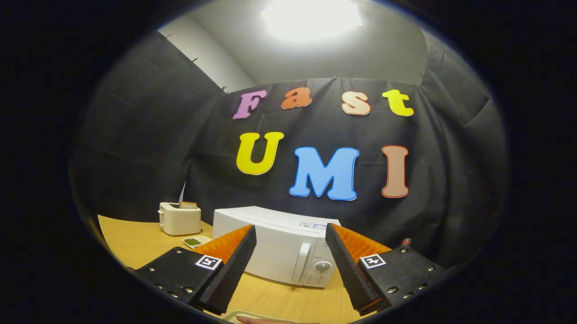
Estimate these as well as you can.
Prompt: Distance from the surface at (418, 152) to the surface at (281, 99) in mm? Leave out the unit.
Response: 953

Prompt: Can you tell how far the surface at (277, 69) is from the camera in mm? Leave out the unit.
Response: 1716

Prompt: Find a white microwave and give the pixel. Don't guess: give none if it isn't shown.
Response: (270, 247)

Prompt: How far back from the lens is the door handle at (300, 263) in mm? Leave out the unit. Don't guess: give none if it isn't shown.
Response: 288

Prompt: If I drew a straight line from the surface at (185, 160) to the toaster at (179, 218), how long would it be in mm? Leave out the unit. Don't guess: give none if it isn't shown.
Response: 598

